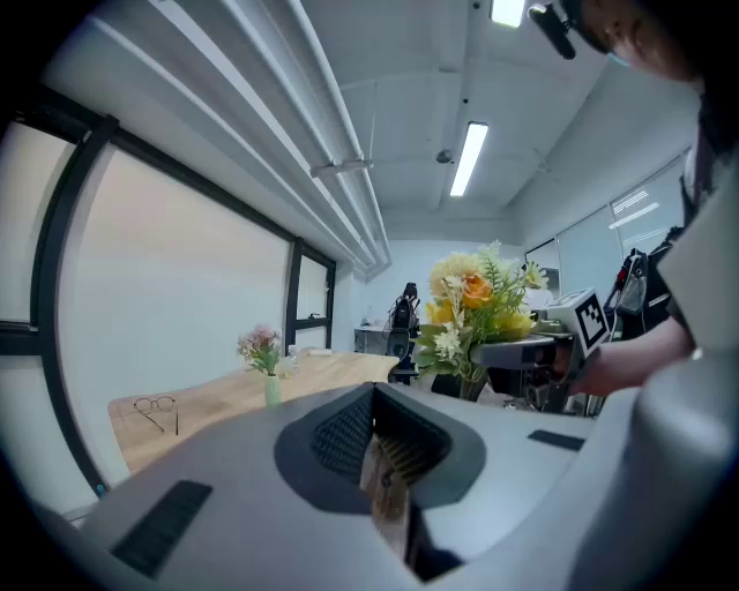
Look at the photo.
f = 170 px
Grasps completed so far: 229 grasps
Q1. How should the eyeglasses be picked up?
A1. Gently by the frame, avoiding the lenses.

Q2. Does pixel 263,157 lie farther from the camera than pixel 337,318? Yes or no?
A2. No.

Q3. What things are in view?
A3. There are flowers, a pair of glasses, a wooden table, windows, ceiling lights, a person and a gripper.

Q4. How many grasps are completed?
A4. 229 grasps have been completed so far.

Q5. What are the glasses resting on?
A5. The glasses are on the wooden table.

